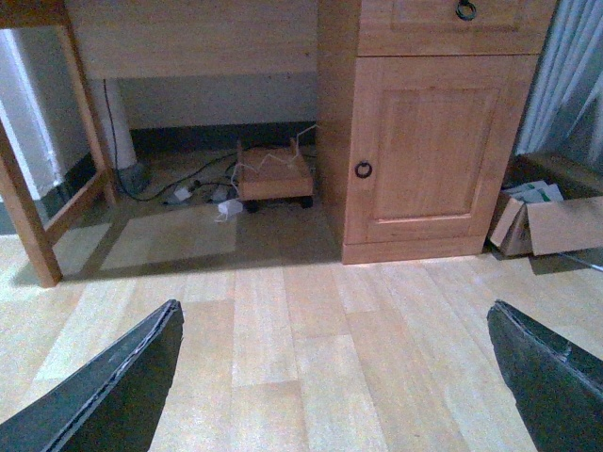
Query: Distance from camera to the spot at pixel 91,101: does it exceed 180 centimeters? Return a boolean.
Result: False
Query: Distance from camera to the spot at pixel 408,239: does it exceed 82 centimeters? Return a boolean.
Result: True
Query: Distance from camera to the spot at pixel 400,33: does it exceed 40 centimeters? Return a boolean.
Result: True
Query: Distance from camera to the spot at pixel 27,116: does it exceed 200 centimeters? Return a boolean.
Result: False
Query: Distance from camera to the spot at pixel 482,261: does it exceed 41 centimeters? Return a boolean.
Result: True
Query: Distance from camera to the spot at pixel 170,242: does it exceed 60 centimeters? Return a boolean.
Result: True
